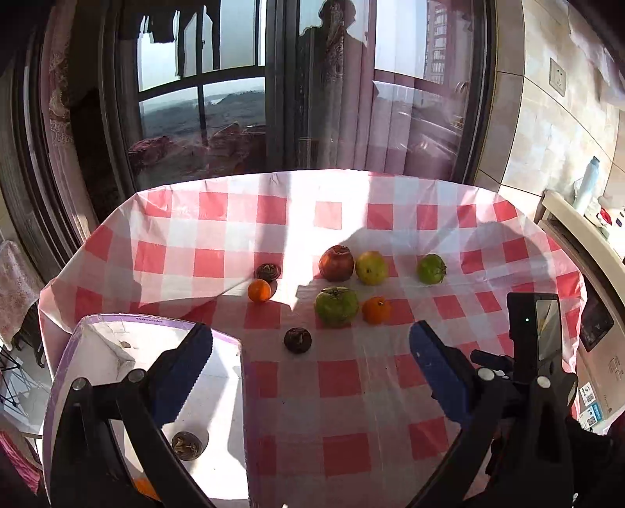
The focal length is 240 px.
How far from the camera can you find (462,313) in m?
0.380

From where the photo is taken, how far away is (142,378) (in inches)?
2.39

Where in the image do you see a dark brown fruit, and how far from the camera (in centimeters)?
[186,446], 18.8 centimeters

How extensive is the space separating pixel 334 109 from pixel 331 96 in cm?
4.1

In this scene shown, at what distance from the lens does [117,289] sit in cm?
29.7

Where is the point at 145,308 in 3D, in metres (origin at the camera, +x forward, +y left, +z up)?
(0.320, 0.271, -0.082)

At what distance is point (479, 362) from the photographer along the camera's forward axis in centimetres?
23.1

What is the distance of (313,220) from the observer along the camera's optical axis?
452mm

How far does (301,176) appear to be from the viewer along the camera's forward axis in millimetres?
415

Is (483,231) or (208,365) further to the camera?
(483,231)

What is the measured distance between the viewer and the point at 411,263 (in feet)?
1.570

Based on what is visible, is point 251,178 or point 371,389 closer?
point 371,389

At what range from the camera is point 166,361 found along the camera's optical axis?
0.238 feet

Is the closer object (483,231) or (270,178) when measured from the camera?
(270,178)

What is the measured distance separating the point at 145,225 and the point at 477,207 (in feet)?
2.310

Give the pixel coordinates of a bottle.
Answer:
(584, 187)

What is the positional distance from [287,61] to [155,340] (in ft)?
1.867

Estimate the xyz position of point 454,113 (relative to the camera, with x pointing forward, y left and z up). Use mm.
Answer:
(526, -422, 428)

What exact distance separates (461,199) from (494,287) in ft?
0.698
